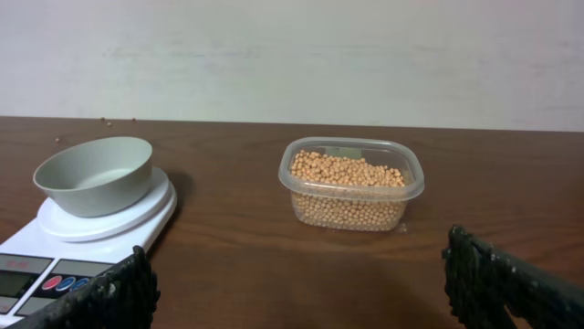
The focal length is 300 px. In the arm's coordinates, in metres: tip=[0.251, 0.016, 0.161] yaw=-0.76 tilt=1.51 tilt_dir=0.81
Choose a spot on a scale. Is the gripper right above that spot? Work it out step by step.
Scale: at (66, 247)
Where the gripper would land: below the image
Error right in the image ≈ -0.231 m
Error up in the image ≈ 0.160 m
Image right, in the arm's axes = (cos(yaw), sin(yaw)) = (cos(-0.76), sin(-0.76)) = (0.725, -0.689)
Image up, in the arm's axes = (-sin(yaw), cos(yaw)) = (0.689, 0.725)
Move = error right × image right + error up × image up = -0.231 × (0.725, -0.689) + 0.160 × (0.689, 0.725) = (-0.057, 0.275) m
Goal = tip + move = (0.251, 0.016) + (-0.057, 0.275) = (0.194, 0.291) m
Length of the move = √((-0.057)² + 0.275²) = 0.281 m
Lined up (within 0.02 m)? 0.281 ≥ 0.02, so no
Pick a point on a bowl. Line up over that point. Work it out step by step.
Bowl: at (92, 177)
Where the gripper would land: below the image
Error right in the image ≈ -0.253 m
Error up in the image ≈ 0.259 m
Image right, in the arm's axes = (cos(yaw), sin(yaw)) = (cos(-0.76), sin(-0.76)) = (0.725, -0.689)
Image up, in the arm's axes = (-sin(yaw), cos(yaw)) = (0.689, 0.725)
Move = error right × image right + error up × image up = -0.253 × (0.725, -0.689) + 0.259 × (0.689, 0.725) = (-0.005, 0.362) m
Goal = tip + move = (0.251, 0.016) + (-0.005, 0.362) = (0.246, 0.378) m
Length of the move = √((-0.005)² + 0.362²) = 0.362 m
Lined up before moving (within 0.02 m)? 0.362 ≥ 0.02, so no
